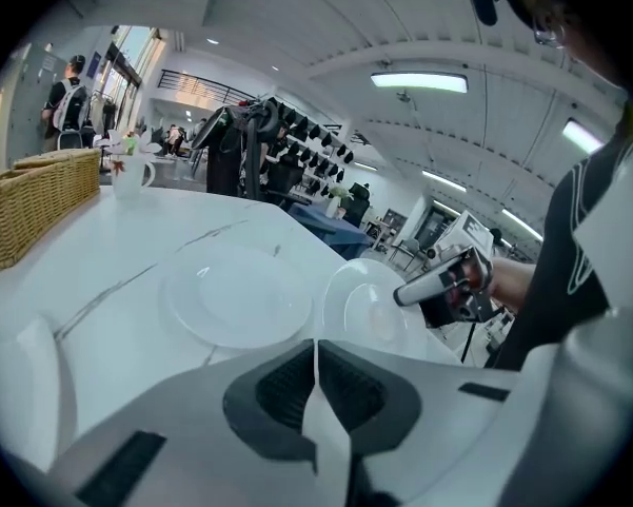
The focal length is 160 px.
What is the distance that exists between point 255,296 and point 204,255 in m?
0.097

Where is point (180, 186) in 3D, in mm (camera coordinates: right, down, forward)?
(-2330, -1190, 2128)

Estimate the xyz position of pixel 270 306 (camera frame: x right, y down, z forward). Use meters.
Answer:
(-0.049, 0.056, 0.160)

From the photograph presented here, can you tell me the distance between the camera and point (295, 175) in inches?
76.66

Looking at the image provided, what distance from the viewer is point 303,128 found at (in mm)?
2199

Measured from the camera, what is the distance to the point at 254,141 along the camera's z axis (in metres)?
0.538

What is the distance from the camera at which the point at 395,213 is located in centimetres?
430.6

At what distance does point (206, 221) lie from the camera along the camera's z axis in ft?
0.882

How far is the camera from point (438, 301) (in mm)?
182

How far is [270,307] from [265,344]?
0.149 feet

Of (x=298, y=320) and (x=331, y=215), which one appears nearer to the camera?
(x=298, y=320)

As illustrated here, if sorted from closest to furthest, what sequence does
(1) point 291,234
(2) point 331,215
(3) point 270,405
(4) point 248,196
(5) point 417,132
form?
(3) point 270,405 < (1) point 291,234 < (4) point 248,196 < (2) point 331,215 < (5) point 417,132

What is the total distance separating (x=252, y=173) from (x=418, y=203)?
4798 mm

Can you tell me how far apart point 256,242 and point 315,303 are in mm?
158

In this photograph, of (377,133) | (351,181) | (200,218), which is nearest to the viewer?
(200,218)

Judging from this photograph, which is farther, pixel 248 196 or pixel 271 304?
pixel 248 196

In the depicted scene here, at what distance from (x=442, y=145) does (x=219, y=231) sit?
4.124m

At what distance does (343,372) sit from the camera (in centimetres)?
7.4

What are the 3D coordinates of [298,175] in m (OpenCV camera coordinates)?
(-0.232, -1.028, 1.970)

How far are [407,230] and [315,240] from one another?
461.8 cm

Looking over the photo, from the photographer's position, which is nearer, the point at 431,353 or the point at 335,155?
the point at 431,353

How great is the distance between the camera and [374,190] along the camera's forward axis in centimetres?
450.2

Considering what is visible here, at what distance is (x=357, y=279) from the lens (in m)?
0.179
